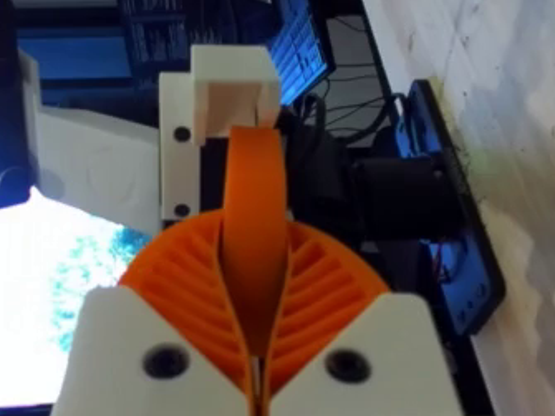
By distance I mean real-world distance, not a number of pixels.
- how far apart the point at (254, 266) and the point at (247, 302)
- ~9 millimeters
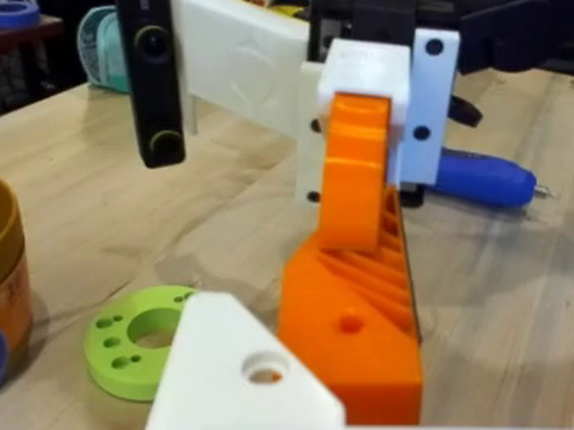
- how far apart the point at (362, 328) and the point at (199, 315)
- ~31 millimeters
